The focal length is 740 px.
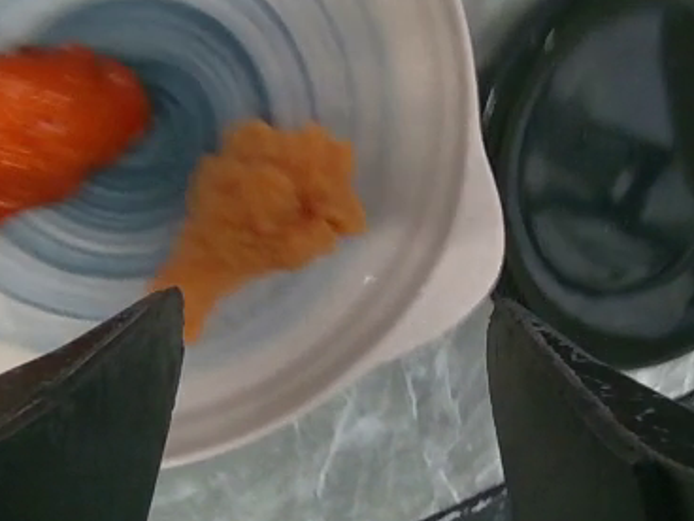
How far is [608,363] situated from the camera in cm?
26.2

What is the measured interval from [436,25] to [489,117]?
3.3 cm

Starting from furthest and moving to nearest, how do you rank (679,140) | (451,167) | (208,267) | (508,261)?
(679,140) → (508,261) → (451,167) → (208,267)

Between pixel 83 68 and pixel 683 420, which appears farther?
pixel 83 68

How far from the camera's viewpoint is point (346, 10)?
8.06 inches

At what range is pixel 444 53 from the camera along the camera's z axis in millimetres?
206

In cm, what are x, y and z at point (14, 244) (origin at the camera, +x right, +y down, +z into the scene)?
(-8.7, -0.4, 19.4)

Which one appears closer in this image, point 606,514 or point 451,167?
point 606,514

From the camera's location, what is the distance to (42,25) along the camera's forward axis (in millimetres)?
179

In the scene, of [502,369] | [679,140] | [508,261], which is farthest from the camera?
[679,140]

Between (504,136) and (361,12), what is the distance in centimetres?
5.8

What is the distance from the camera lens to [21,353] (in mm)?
204

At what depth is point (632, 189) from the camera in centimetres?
25.8

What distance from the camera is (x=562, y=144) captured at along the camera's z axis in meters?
0.24

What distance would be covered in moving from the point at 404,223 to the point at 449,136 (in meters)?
0.03

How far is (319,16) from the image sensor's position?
202mm

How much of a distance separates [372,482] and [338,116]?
0.13m

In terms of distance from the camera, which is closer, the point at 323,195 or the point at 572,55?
the point at 323,195

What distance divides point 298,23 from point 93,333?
0.11 meters

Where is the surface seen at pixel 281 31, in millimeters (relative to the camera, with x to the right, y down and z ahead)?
(-18, -62, 199)

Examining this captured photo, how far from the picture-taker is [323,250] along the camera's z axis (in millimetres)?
188

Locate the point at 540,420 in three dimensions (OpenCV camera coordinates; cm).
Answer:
(2.7, 2.2, 10.4)

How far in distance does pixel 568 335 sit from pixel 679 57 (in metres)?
0.10
